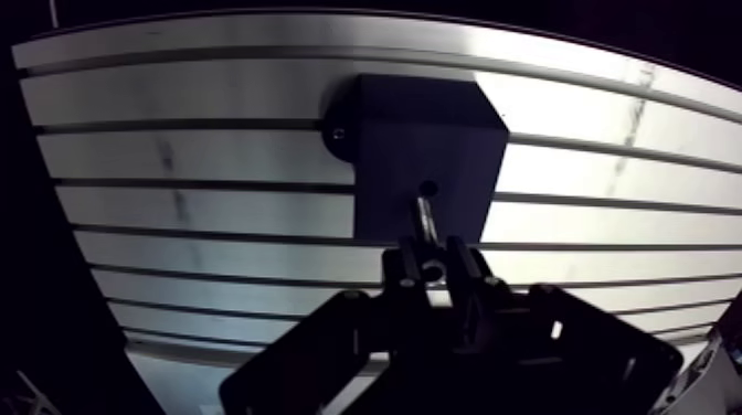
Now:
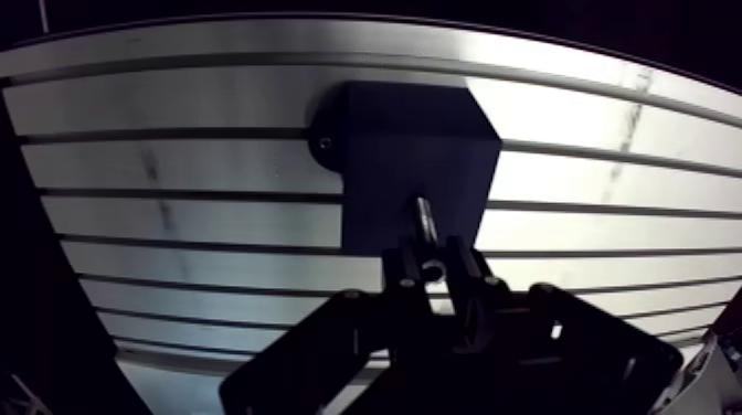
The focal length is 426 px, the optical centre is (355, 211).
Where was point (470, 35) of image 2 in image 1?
[477, 31]
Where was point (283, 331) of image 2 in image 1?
[293, 322]
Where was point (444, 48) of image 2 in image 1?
[452, 43]
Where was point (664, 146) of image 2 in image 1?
[667, 141]
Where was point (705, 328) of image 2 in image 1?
[708, 326]
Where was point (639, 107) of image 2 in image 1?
[643, 103]
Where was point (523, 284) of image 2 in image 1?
[528, 278]
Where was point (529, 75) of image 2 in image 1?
[535, 70]
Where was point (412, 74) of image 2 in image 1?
[422, 68]
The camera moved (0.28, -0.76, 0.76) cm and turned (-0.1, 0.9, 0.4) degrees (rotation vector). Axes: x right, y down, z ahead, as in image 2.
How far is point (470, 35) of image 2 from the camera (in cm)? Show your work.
In image 1: (477, 31)
Lens distortion: too large to triangulate
Depth ≈ 22.5 cm
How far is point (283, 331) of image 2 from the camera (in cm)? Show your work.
In image 1: (293, 322)
Lens distortion: small
With the camera's turn undone = (293, 322) rotated by (0.1, -0.9, -0.4) degrees = (287, 322)
Parallax in y = 322 - 331 = -9 px, too small to triangulate
Depth ≈ 38.8 cm
